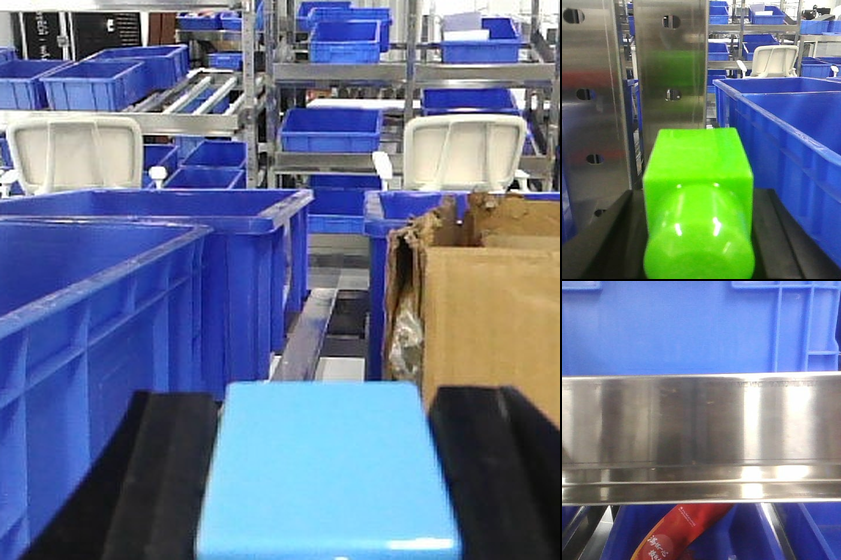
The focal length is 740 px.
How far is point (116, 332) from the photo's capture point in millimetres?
403

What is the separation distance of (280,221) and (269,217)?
0.068 ft

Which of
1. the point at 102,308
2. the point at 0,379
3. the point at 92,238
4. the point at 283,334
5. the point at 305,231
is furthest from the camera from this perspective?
the point at 305,231

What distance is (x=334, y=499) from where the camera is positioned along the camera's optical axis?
8.8 centimetres

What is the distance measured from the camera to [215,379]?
64.5cm

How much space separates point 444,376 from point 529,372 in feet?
0.111

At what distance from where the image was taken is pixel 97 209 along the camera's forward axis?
108.3 centimetres

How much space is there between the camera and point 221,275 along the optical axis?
24.65 inches

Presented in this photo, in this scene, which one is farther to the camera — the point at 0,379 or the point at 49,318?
the point at 49,318

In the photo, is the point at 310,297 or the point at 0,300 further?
the point at 310,297

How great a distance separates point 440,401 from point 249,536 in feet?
0.131

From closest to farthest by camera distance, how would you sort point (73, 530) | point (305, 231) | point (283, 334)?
1. point (73, 530)
2. point (283, 334)
3. point (305, 231)

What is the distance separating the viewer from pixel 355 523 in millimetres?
84

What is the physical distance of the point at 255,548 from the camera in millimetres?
81

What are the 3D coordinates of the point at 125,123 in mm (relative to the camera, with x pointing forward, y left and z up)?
(2265, 464, 470)

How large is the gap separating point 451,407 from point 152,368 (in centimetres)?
39.4

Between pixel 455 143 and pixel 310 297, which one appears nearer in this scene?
pixel 310 297

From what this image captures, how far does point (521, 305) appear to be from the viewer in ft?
0.984

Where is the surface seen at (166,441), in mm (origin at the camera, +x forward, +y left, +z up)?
(100, 15, -21)

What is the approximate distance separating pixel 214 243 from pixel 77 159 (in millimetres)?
1839

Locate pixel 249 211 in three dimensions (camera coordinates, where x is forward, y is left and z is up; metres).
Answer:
(1.045, 0.042, 0.096)

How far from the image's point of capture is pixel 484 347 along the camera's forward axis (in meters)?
0.306

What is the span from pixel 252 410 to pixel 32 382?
220mm
